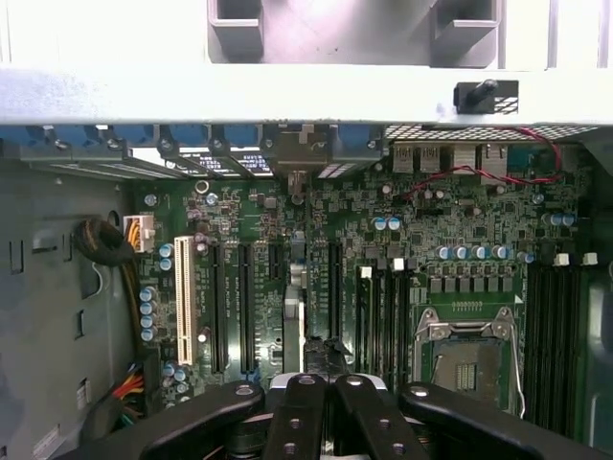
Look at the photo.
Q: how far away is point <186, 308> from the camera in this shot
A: 0.250 m
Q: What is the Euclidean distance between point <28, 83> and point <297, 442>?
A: 0.117 m
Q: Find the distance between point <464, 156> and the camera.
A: 0.234 m
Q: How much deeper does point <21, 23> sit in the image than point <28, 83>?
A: 0.156 m
